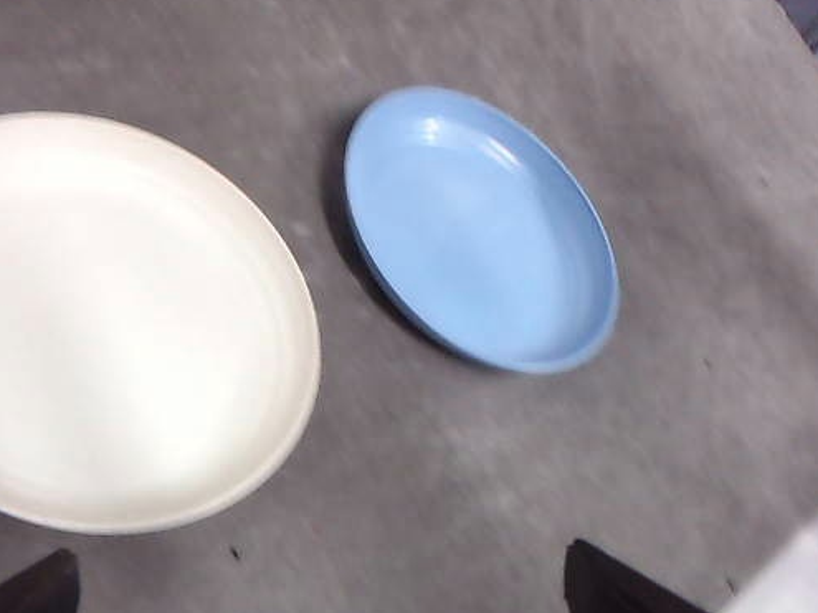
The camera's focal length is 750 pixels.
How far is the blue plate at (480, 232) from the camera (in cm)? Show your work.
True size: about 20.6 cm
Edges: (365, 109), (591, 355)
Size in the image = sqrt((591 - 365)^2 + (355 - 109)^2) = 334 px
Depth = focal length * true size / size in the image = 750 * 20.6 / 334 = 46.3 cm
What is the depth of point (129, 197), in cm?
38.2
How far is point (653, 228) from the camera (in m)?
0.594
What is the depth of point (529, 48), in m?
0.620
